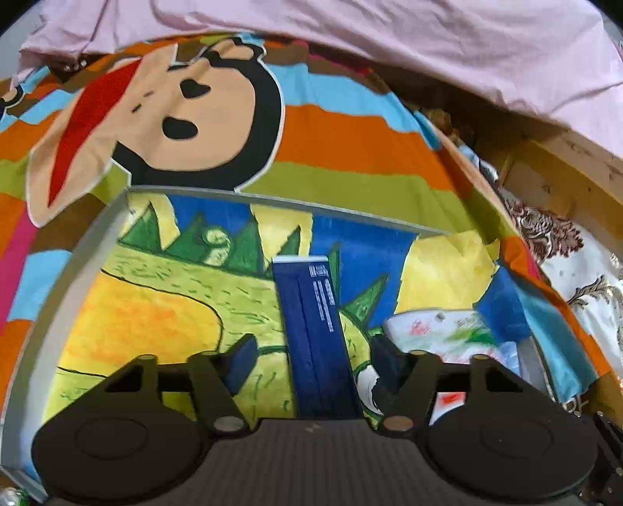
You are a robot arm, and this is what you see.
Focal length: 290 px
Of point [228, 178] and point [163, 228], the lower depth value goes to point [163, 228].
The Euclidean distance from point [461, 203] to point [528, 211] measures 0.141 m.
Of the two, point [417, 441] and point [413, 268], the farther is point [413, 268].
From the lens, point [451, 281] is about 0.246 m away.
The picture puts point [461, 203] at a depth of 0.326 m.
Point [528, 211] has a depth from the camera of 0.344 m.
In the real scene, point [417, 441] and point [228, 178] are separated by 0.281 m, point to point.
